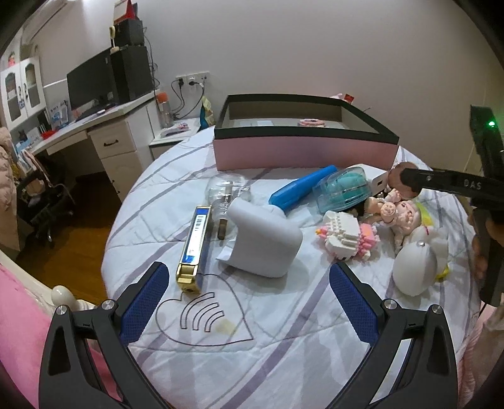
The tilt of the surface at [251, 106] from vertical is 17 deg.
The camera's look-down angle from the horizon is 42 deg.
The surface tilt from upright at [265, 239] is 30 deg.
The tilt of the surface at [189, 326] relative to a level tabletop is 0 deg.
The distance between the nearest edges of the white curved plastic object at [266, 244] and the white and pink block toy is 2.9 centimetres.
